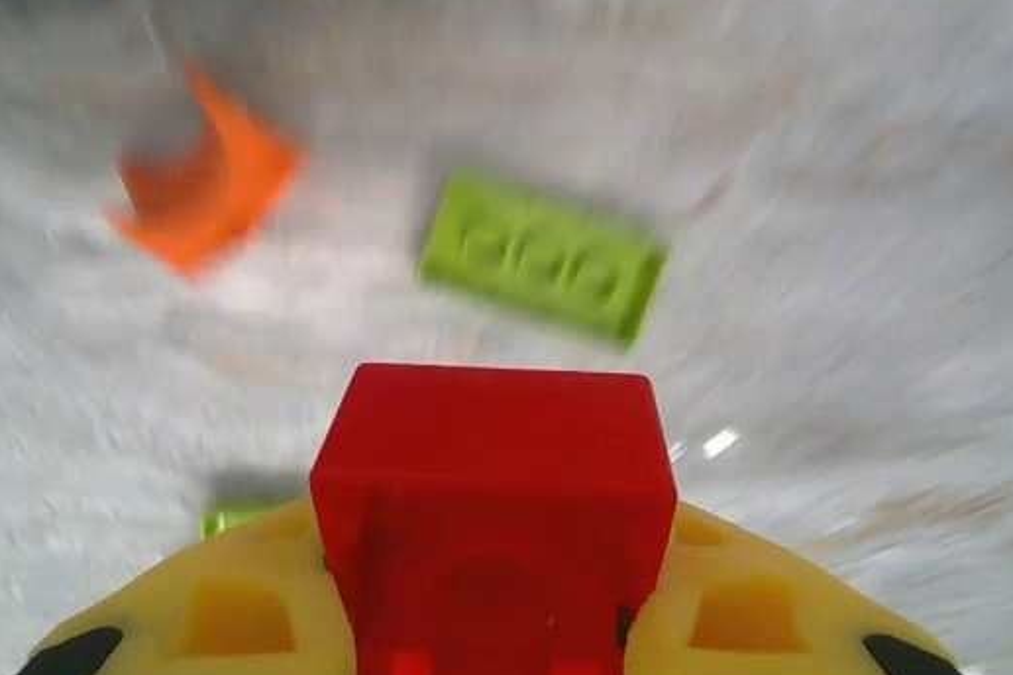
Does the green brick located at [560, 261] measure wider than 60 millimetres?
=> nope
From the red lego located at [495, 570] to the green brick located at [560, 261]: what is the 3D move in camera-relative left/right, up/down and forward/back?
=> 21 millimetres right, 26 millimetres up and 145 millimetres forward
